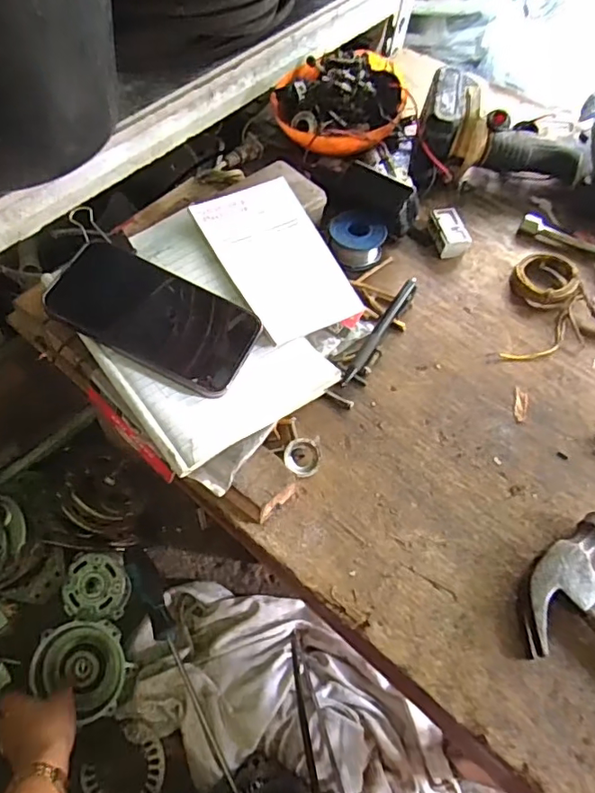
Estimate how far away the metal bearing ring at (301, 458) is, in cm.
42.3
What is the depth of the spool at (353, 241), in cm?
52.6
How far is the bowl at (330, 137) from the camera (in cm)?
58.5
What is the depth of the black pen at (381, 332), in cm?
48.4
